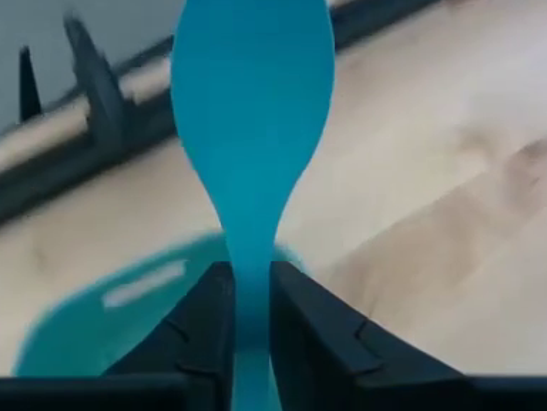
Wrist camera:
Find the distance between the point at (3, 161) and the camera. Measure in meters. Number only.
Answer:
0.208
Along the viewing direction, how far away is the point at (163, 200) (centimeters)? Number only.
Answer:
22.5
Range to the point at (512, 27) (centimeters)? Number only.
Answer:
28.3
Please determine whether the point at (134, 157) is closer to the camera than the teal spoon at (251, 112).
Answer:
Nope.
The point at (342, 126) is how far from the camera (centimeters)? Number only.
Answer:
25.0
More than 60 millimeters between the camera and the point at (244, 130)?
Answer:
Yep.
